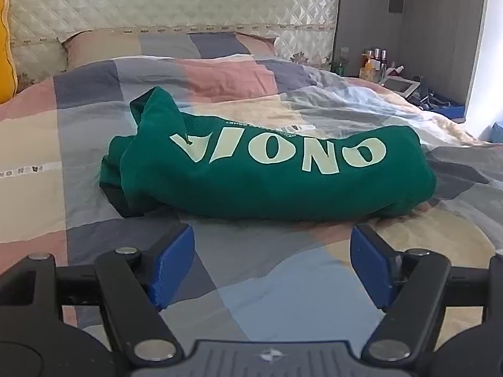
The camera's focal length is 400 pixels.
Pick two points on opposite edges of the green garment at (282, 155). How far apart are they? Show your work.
Actual size ≈ 50.5 cm
Edges: (108, 150), (426, 160)
Size in pixels = √((426 − 108)² + (160 − 150)²) = 318 px
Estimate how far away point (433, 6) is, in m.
1.564
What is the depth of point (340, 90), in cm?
115.5
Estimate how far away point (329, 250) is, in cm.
51.3
